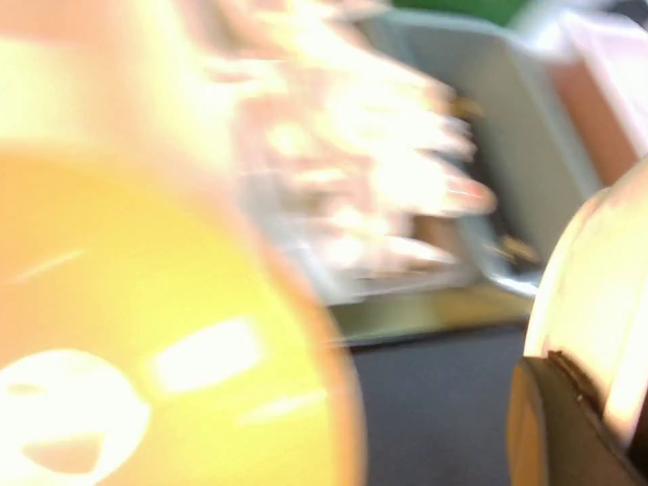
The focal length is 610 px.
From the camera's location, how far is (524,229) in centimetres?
70.6

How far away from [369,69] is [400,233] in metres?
0.131

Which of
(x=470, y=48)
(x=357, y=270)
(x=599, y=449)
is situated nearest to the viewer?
(x=599, y=449)

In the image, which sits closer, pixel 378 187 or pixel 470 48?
pixel 378 187

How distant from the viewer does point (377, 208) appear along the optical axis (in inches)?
18.90

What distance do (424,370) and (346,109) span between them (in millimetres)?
247

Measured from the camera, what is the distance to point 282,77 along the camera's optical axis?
0.479m

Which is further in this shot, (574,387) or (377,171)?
(377,171)

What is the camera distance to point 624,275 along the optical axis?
0.098 meters

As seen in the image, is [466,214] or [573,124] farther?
[573,124]

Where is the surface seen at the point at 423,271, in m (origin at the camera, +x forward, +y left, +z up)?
(0.494, -0.081, -0.023)

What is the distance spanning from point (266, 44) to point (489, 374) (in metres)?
0.369

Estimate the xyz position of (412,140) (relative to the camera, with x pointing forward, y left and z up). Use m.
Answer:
(0.492, -0.071, 0.083)

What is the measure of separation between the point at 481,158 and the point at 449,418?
320 mm

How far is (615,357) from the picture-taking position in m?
0.093

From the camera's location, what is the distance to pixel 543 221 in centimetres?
72.6

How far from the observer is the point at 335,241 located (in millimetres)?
448

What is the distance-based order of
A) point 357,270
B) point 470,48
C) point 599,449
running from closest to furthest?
point 599,449 < point 357,270 < point 470,48

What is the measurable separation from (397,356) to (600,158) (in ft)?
1.247

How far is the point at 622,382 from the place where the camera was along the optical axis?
0.088 meters

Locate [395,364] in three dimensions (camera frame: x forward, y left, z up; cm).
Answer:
(54.3, -6.4, -10.9)

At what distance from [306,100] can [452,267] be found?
18.3 cm

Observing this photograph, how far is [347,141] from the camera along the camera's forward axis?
0.474 m
